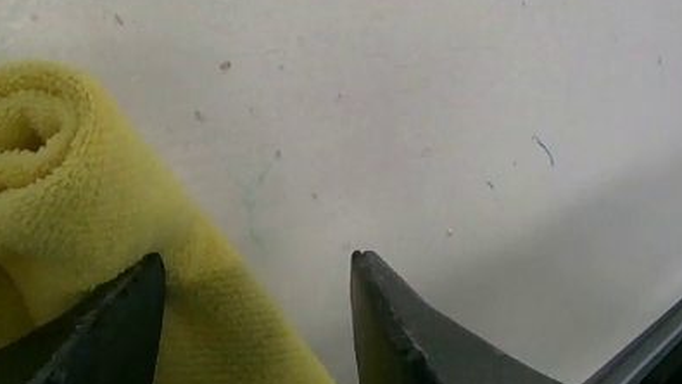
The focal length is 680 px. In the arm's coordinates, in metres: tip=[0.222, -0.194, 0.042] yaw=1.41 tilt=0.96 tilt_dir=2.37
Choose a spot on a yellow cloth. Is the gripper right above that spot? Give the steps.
Yellow cloth: at (9, 194)
Spot straight below the gripper: (231, 251)
Offset right in the image ≈ -0.048 m
Offset up in the image ≈ 0.017 m
Image right, in the arm's axes = (cos(yaw), sin(yaw)) = (cos(1.41), sin(1.41)) = (0.160, 0.987)
Image up, in the arm's axes = (-sin(yaw), cos(yaw)) = (-0.987, 0.160)
Move = offset right × image right + offset up × image up = -0.048 × (0.160, 0.987) + 0.017 × (-0.987, 0.160) = (-0.024, -0.045) m
Target = tip + move = (0.222, -0.194) + (-0.024, -0.045) = (0.198, -0.239) m
Length of the move = √((-0.024)² + (-0.045)²) = 0.051 m
Lined up (within 0.02 m)? 0.051 ≥ 0.02, so no
